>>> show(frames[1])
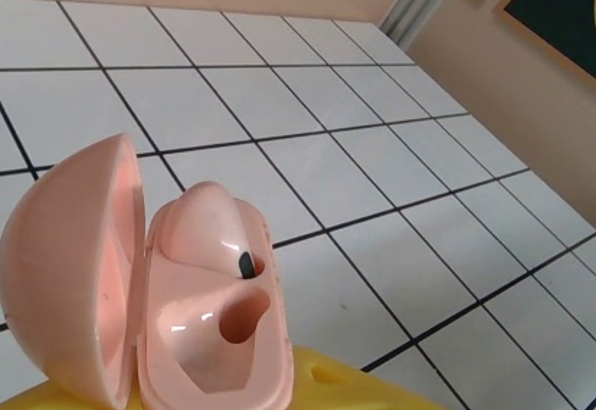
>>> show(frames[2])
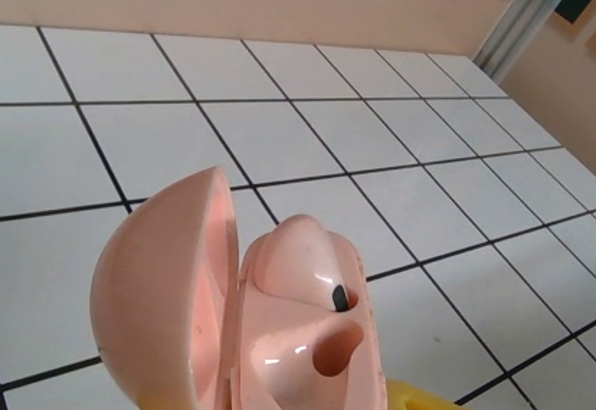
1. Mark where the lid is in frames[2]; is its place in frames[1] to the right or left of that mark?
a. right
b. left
b
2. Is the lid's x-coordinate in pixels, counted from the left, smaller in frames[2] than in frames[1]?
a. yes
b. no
b
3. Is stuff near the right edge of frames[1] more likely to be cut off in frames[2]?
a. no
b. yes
b
